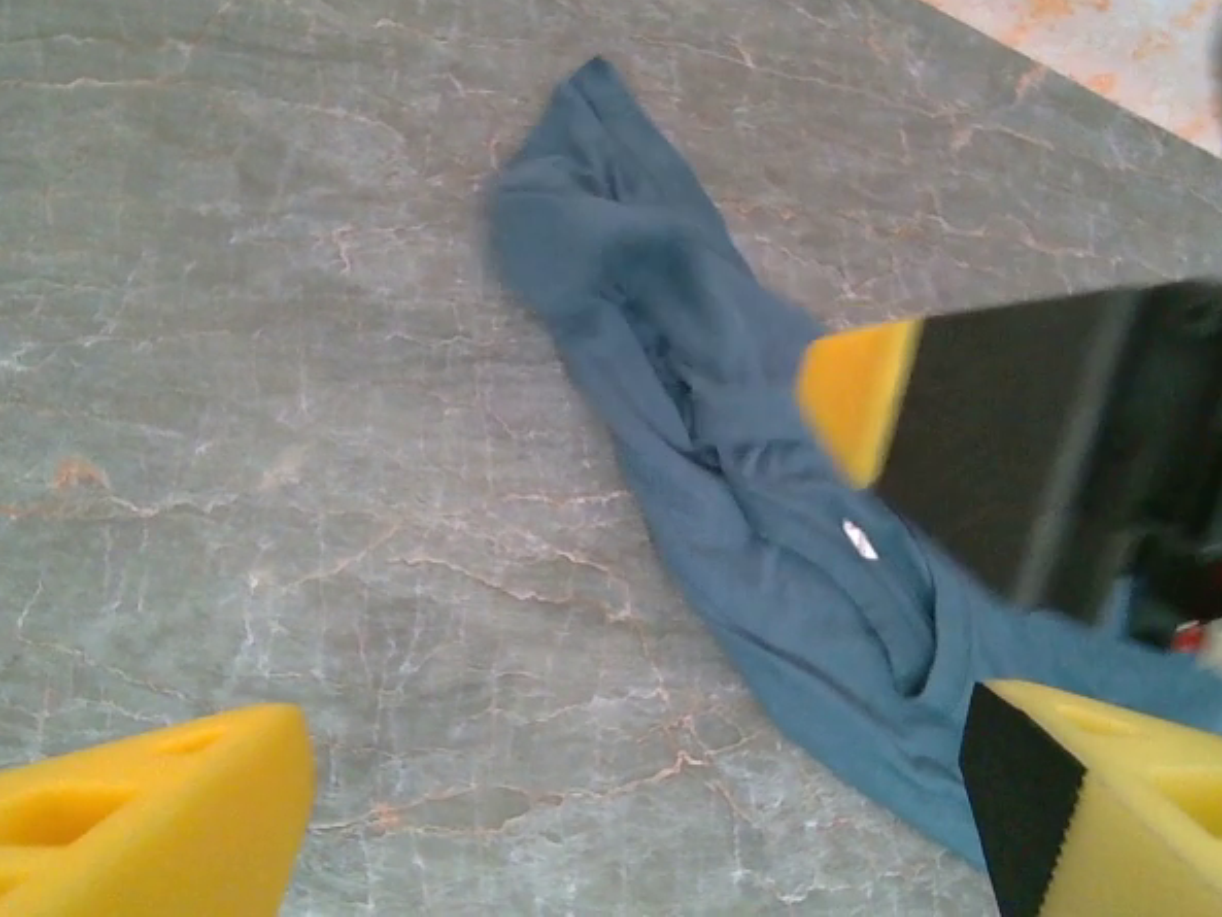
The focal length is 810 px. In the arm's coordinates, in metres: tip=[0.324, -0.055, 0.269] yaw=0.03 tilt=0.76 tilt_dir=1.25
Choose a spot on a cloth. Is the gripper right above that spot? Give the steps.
Cloth: pixel (862, 637)
Spot straight below the gripper: (448, 661)
Error right in the image ≈ 0.186 m
Error up in the image ≈ 0.008 m
Image right, in the arm's axes = (cos(yaw), sin(yaw)) = (cos(0.03), sin(0.03)) = (1.000, 0.030)
Image up, in the arm's axes = (-sin(yaw), cos(yaw)) = (-0.030, 1.000)
Move = error right · image right + error up · image up = 0.186 · (1.000, 0.030) + 0.008 · (-0.030, 1.000) = (0.186, 0.014) m
New position = tip + move = (0.324, -0.055) + (0.186, 0.014) = (0.510, -0.041) m
Distance to move = √(0.186² + 0.014²) = 0.187 m
Lined up (within 0.02 m)? 0.187 ≥ 0.02, so no
